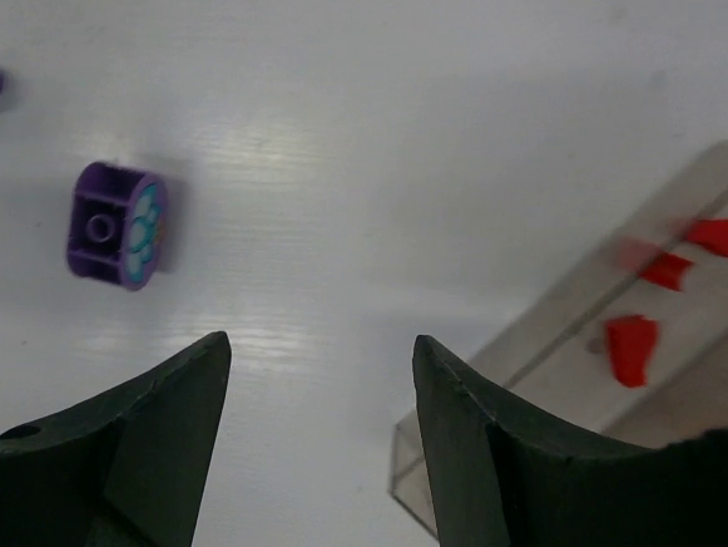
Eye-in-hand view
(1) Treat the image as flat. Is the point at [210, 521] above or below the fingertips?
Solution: below
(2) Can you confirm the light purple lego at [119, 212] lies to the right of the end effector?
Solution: no
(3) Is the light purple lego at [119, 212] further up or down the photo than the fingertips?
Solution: up
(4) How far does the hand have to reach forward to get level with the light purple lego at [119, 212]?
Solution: 4.2 inches
